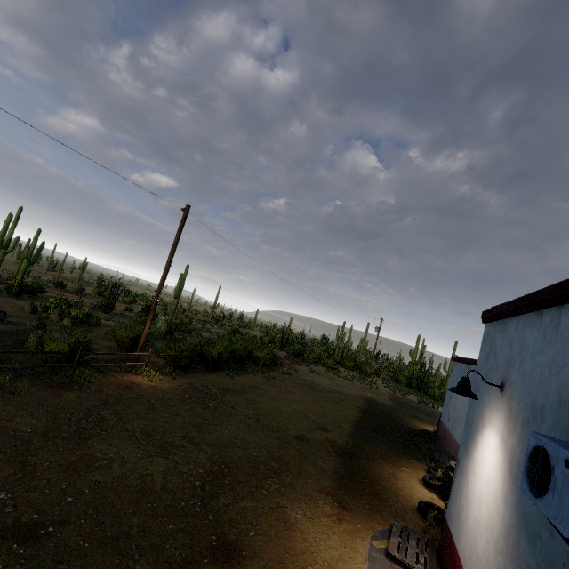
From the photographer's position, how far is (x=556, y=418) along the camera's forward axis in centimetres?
307

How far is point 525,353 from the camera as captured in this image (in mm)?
4086

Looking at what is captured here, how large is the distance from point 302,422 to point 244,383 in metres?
4.88

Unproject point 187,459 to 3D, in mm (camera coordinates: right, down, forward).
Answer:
(-2207, 3960, 6449)

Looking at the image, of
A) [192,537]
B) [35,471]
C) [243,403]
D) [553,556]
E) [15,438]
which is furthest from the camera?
[243,403]

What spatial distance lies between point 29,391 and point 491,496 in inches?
426

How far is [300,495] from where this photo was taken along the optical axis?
21.0ft

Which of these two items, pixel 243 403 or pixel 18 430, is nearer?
pixel 18 430

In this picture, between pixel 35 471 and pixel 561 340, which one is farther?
pixel 35 471

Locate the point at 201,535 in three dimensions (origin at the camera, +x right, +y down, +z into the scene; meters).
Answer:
(-1.34, 4.04, 4.58)

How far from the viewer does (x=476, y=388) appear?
5781mm

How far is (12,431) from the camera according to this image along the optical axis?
589 cm

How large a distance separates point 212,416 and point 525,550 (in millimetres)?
8040

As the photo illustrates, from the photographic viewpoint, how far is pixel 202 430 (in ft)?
26.5

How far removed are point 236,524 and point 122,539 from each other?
1835 millimetres

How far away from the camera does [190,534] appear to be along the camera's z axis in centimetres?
454

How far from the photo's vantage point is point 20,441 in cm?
561

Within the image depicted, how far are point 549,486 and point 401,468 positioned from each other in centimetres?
879

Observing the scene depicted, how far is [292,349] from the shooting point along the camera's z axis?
31.7 m

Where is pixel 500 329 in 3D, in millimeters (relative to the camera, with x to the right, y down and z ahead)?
(4002, 833, 5281)

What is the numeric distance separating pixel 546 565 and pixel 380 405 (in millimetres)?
17190

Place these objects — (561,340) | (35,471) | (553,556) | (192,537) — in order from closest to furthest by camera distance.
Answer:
(553,556)
(561,340)
(192,537)
(35,471)

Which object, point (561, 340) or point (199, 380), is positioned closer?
point (561, 340)
